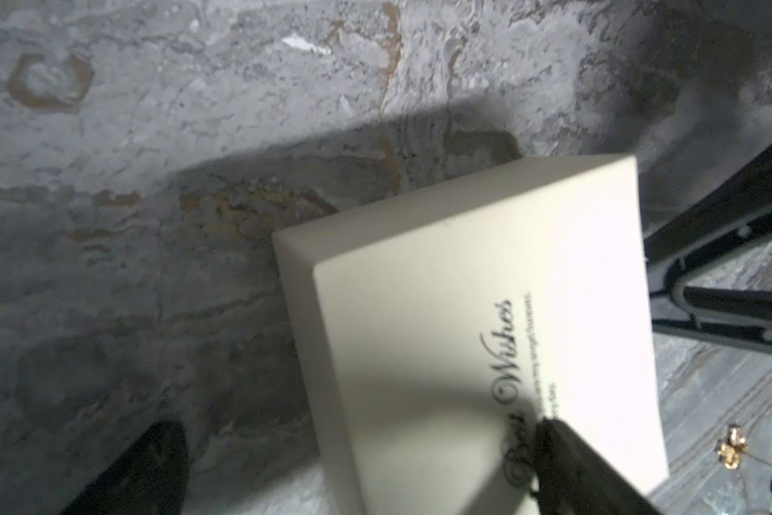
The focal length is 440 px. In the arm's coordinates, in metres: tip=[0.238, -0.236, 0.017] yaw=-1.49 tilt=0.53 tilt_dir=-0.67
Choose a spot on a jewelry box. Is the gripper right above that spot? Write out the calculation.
Jewelry box: pixel (473, 265)
Spot straight below the gripper: (359, 449)
Error right in the image ≈ 0.012 m
Error up in the image ≈ 0.041 m
Image right, in the arm's axes = (cos(yaw), sin(yaw)) = (cos(-1.49), sin(-1.49)) = (0.081, -0.997)
Image up, in the arm's axes = (-sin(yaw), cos(yaw)) = (0.997, 0.081)
Move = error right × image right + error up × image up = 0.012 × (0.081, -0.997) + 0.041 × (0.997, 0.081) = (0.042, -0.009) m
New position = tip + move = (0.238, -0.236) + (0.042, -0.009) = (0.280, -0.245) m
Distance to move = √(0.042² + (-0.009)²) = 0.043 m
Lined up (within 0.02 m)? 0.043 ≥ 0.02, so no
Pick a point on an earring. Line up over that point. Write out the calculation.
Earring: pixel (731, 444)
Spot straight below the gripper: (359, 449)
Error right in the image ≈ 0.164 m
Error up in the image ≈ -0.047 m
Image right, in the arm's axes = (cos(yaw), sin(yaw)) = (cos(-1.49), sin(-1.49)) = (0.081, -0.997)
Image up, in the arm's axes = (-sin(yaw), cos(yaw)) = (0.997, 0.081)
Move = error right × image right + error up × image up = 0.164 × (0.081, -0.997) + (-0.047) × (0.997, 0.081) = (-0.034, -0.167) m
New position = tip + move = (0.238, -0.236) + (-0.034, -0.167) = (0.204, -0.403) m
Distance to move = √((-0.034)² + (-0.167)²) = 0.170 m
Lined up before the move (within 0.02 m)? 0.170 ≥ 0.02, so no
